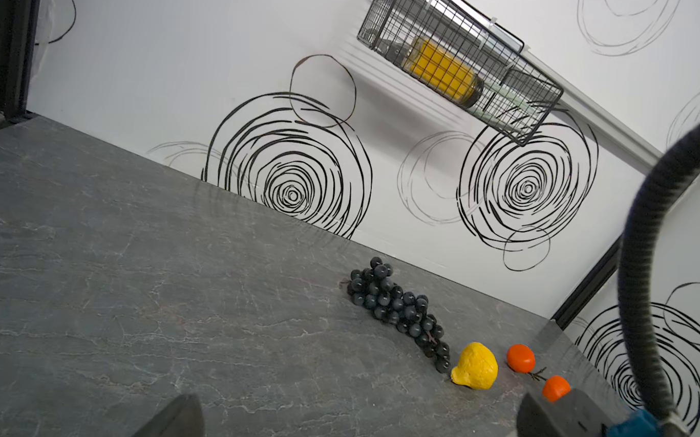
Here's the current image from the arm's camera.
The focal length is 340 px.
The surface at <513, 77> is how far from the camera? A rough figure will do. 58 cm
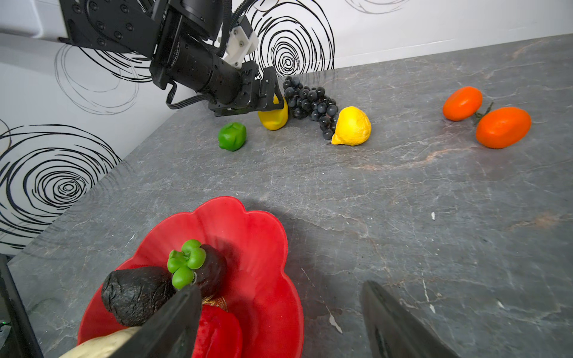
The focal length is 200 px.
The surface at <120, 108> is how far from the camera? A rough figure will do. 65 cm
